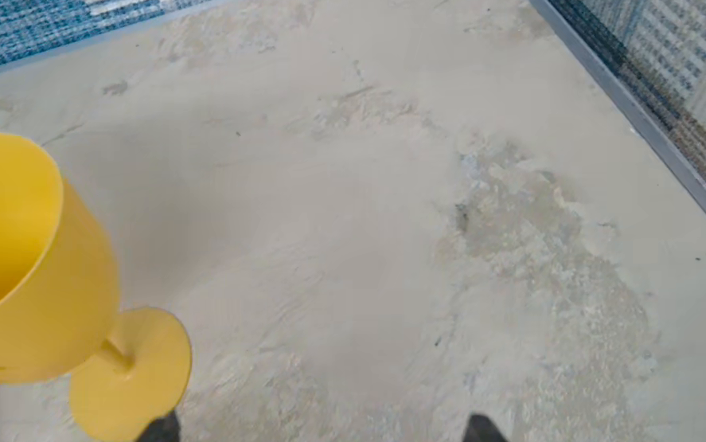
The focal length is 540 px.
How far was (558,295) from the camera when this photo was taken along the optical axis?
0.340m

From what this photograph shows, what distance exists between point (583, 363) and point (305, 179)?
0.205m

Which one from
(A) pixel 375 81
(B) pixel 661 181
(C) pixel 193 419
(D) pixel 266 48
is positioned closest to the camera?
(C) pixel 193 419

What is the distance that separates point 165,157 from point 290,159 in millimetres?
101

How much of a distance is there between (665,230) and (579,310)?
79mm

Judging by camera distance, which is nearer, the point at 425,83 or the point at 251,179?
the point at 251,179

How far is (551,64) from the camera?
428mm

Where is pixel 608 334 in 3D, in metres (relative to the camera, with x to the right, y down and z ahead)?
(0.144, 0.057, 0.327)

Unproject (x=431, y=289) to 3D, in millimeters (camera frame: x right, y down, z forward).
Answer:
(47, 37, 346)

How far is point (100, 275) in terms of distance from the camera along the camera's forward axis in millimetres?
221

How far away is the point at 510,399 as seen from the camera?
12.35 inches

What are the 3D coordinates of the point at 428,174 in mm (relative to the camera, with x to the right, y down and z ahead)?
(53, -33, 387)

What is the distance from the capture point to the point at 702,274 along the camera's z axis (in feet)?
1.113

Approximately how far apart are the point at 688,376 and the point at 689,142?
19.1 centimetres

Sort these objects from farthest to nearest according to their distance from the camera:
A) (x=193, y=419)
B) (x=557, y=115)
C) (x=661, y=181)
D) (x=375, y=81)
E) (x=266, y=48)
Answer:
(x=266, y=48), (x=375, y=81), (x=557, y=115), (x=661, y=181), (x=193, y=419)

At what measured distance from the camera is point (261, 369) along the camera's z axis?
33.0cm

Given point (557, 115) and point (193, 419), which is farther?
point (557, 115)

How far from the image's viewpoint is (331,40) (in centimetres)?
46.2

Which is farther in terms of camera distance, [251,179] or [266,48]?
[266,48]

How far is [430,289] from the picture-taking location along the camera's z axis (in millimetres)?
346

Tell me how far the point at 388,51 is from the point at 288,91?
0.302 ft

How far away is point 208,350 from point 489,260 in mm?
183

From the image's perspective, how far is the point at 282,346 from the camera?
1.101ft
